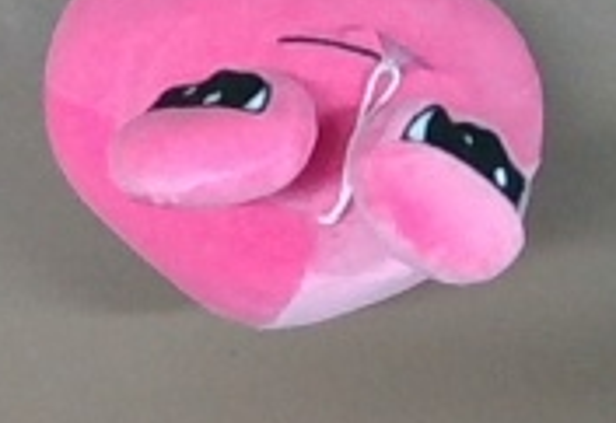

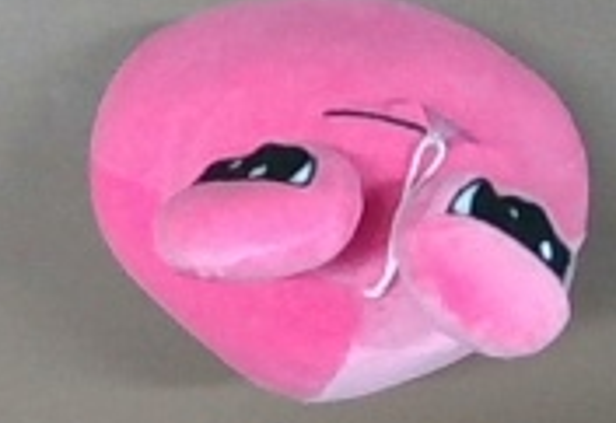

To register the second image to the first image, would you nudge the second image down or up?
Up.

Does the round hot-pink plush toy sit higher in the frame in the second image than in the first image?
No.

